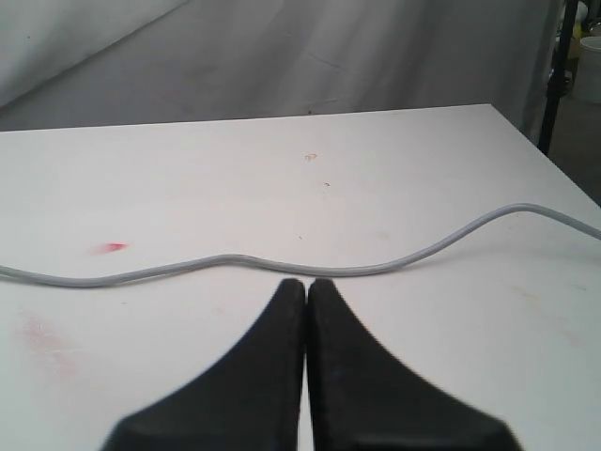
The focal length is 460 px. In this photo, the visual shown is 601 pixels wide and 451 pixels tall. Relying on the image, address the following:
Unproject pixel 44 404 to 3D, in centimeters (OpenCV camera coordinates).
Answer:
(-16.7, 12.9, 30.6)

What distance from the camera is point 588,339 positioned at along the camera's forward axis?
334 mm

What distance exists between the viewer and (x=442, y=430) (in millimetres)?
53

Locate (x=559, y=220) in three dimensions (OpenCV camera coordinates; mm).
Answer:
(248, 12, 447)

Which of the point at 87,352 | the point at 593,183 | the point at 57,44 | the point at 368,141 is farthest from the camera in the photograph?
the point at 593,183

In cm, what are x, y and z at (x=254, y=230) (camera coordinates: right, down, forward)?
(-4.5, 2.2, 45.4)

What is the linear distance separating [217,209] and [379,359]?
422 mm

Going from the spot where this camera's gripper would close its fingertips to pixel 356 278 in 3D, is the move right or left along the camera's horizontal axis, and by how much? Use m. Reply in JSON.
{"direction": "right", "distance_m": 0.047}

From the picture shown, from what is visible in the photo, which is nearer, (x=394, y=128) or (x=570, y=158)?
(x=394, y=128)

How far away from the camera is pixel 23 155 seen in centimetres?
60.5

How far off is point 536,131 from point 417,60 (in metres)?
0.319

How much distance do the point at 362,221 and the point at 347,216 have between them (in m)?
0.016

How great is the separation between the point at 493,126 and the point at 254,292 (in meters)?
0.425

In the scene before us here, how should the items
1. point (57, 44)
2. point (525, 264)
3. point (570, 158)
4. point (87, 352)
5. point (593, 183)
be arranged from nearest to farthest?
1. point (87, 352)
2. point (525, 264)
3. point (57, 44)
4. point (593, 183)
5. point (570, 158)

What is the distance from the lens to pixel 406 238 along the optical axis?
0.436m

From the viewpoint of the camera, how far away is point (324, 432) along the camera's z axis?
68mm

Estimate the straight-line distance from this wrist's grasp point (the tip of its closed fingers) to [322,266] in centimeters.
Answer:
28.8

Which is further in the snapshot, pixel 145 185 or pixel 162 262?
pixel 145 185

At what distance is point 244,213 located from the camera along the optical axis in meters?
0.479

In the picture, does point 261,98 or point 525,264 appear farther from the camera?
point 261,98

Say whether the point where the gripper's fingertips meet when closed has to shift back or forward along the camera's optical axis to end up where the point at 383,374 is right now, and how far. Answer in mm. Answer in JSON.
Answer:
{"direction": "back", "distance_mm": 48}

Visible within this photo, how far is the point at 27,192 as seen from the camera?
0.529m

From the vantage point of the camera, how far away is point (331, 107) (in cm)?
100.0

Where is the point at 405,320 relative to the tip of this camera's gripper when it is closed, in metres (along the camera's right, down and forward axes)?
(0.079, 0.052, 0.234)

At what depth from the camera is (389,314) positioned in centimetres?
36.0

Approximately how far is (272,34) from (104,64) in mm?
329

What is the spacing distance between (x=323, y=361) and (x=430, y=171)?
0.487 metres
